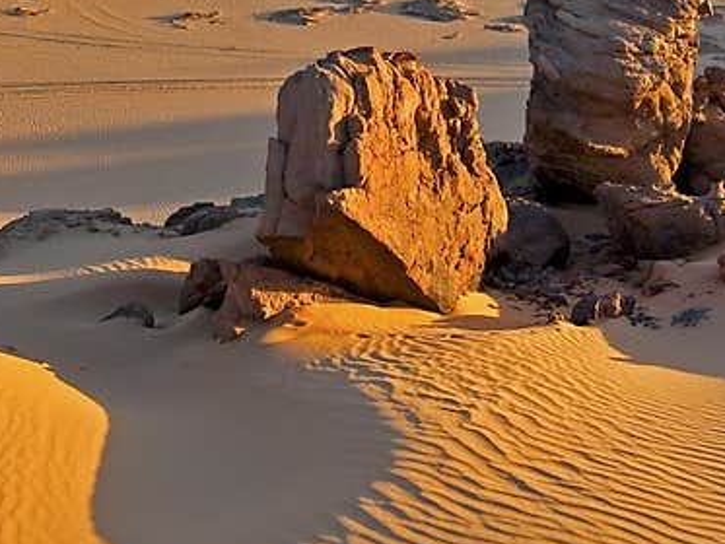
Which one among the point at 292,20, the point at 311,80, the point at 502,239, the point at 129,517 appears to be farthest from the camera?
the point at 292,20

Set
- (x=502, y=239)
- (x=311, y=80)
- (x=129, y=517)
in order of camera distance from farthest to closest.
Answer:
(x=502, y=239)
(x=311, y=80)
(x=129, y=517)

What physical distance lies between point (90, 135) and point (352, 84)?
837 cm

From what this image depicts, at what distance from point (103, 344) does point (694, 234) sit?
515cm

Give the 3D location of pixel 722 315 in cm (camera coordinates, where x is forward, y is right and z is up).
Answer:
(960, 277, -32)

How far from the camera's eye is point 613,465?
7010 millimetres

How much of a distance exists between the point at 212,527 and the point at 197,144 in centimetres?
1024

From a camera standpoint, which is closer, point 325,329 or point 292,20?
point 325,329

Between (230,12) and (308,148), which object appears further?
(230,12)

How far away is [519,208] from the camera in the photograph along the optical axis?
11.2 meters

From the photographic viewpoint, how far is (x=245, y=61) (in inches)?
730

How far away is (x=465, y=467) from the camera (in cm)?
684

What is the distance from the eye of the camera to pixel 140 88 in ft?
57.7

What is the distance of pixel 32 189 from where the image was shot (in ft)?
48.3

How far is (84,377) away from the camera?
839cm

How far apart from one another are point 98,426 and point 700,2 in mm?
7496

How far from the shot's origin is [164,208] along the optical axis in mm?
14355

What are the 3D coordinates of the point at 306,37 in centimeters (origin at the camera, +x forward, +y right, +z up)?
(1954, -91, 380)

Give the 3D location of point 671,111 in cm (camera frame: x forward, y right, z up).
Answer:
(1143, 288, 150)

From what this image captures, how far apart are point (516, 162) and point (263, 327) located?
5.11m

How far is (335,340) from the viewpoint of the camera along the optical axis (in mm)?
8595

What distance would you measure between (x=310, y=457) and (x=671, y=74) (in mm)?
5996

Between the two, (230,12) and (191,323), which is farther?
(230,12)
